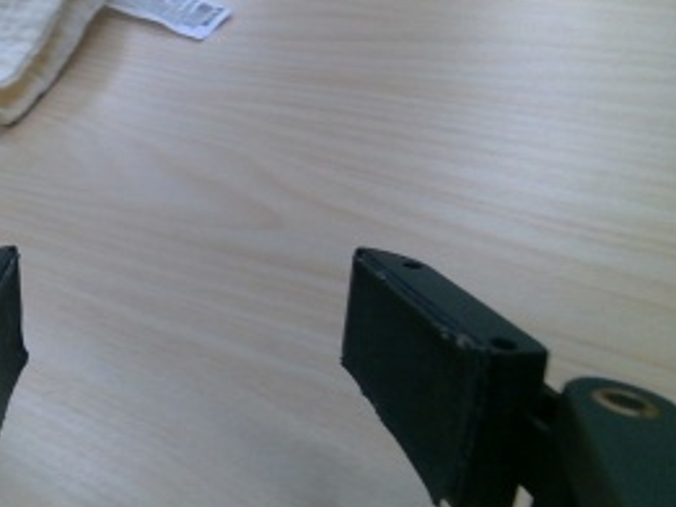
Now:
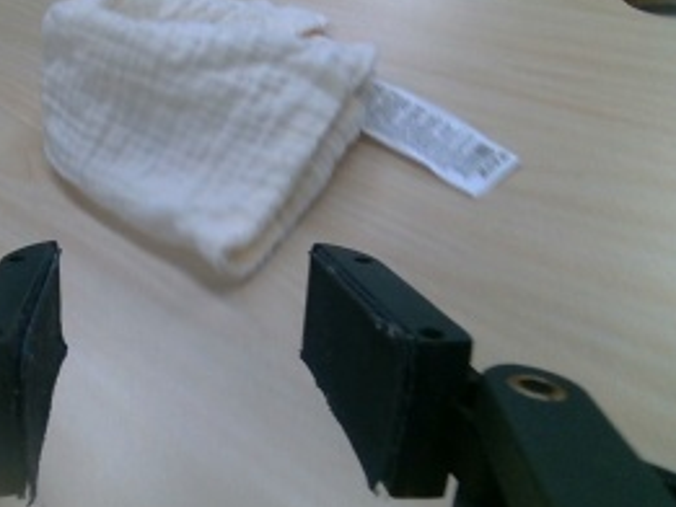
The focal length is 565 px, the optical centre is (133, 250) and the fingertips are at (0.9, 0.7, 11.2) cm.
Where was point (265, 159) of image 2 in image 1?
[18, 19]
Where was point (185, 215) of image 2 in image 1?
out of view
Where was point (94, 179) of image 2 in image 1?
out of view
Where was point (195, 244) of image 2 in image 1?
out of view
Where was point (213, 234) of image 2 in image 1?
out of view
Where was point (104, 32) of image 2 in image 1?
out of view
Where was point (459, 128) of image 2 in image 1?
out of view
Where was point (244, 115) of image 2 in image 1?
out of view
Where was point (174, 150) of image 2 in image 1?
out of view
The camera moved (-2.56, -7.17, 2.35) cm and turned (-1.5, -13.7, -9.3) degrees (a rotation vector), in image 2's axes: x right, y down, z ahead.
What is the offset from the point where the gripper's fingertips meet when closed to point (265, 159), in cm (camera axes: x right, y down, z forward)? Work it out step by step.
Match in image 1: (18, 19)
Lens distortion: small
Without the rotation = (18, 19) rotated by (1.5, 13.7, 9.3) degrees = (193, 0)
Parallax in y = 0 - 159 = -159 px
Pixels from centre = 0 - 250 = -250 px
Depth = (focal length * move down - pixels from centre * move ahead) / parallax = (565 * (-7.17) - (-250) * 2.35) / (-159) = (-4051.05 - (-587.5)) / (-159) = -3463.55 / (-159) = 21.8 cm
Right of the camera = (x - centre x) * depth / focal length = (265 - 133) * 21.8 / 565 = 5.1 cm
Down from the camera = (y - centre y) * depth / focal length = (159 - 250) * 21.8 / 565 = -3.5 cm
Offset = (right, down, depth) - fingertips = (5.1, -3.5, 21.8) - (0.9, 0.7, 11.2) = (4.2, -4.2, 10.6) cm
If I closed now, would that point be between the fingertips? no
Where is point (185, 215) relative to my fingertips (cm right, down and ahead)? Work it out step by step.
Match in image 1: out of view, so can't triangulate
Depth by eye: about 22.4 cm
Right of the camera = (x - centre x) * depth / focal length = (185 - 133) * 22.4 / 565 = 2.1 cm
Down from the camera = (y - centre y) * depth / focal length = (215 - 250) * 22.4 / 565 = -1.4 cm
Offset = (right, down, depth) - fingertips = (2.1, -1.4, 22.4) - (0.9, 0.7, 11.2) = (1.2, -2.1, 11.2) cm
If I closed now, would that point be between the fingertips? no
